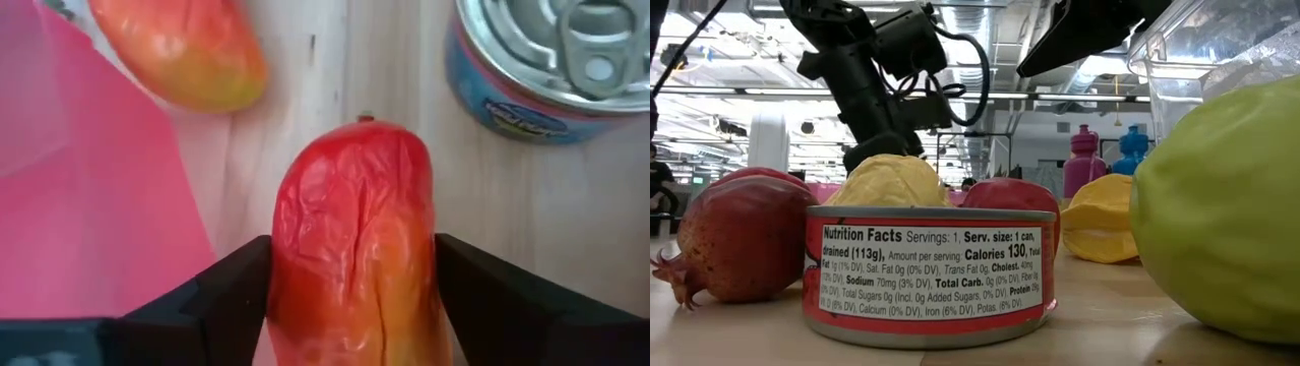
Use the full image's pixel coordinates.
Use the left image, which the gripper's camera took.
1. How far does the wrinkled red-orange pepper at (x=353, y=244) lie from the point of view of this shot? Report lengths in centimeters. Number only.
8.6
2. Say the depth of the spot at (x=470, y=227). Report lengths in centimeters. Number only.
13.0
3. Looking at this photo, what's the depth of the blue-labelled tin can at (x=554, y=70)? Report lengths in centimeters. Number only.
9.5
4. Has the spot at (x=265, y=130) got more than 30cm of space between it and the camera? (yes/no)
No
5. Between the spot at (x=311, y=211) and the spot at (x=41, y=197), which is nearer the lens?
spot at (x=311, y=211)
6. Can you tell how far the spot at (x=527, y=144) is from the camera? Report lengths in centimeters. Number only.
13.0
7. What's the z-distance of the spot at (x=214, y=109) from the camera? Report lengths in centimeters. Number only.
13.8
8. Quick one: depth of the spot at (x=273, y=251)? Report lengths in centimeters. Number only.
9.8
